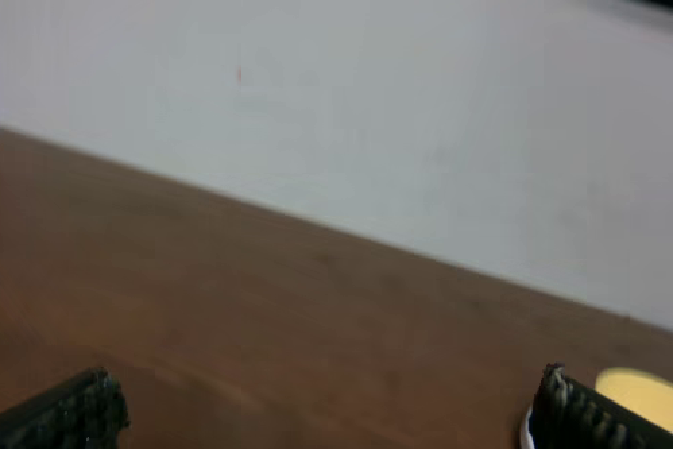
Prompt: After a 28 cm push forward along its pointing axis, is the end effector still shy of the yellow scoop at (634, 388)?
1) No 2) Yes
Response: 1

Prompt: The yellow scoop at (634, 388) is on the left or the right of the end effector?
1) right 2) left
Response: 1

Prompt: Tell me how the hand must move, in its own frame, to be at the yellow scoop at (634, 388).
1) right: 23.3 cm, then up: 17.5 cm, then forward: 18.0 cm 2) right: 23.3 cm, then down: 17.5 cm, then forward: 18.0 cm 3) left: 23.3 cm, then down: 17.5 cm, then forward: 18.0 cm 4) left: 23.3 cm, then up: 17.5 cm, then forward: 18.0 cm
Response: 2

